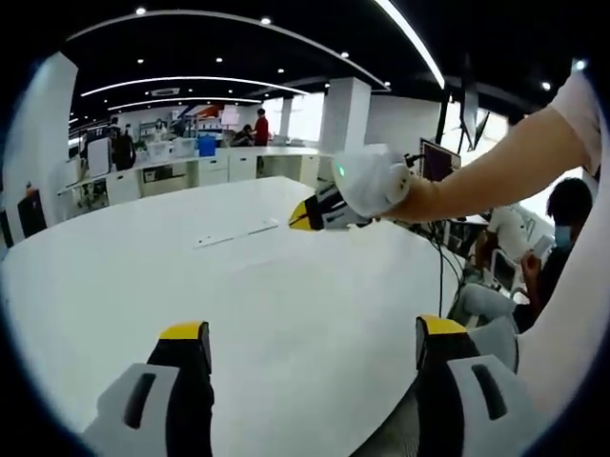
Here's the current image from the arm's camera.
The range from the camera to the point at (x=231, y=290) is 38.7 cm.
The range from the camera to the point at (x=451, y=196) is 21.8 cm.
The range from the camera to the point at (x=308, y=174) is 329.0 cm.
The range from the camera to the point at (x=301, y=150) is 338.9 cm.
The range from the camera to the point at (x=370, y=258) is 56.6 cm.
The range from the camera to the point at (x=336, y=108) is 388.7 cm.
